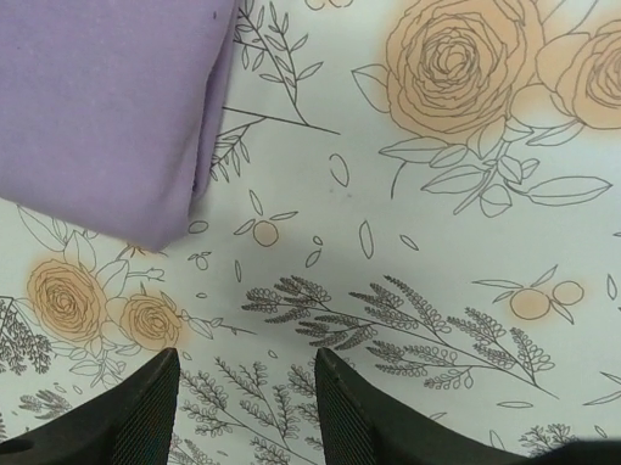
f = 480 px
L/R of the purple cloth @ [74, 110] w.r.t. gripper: left
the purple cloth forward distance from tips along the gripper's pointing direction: 6.9 centimeters
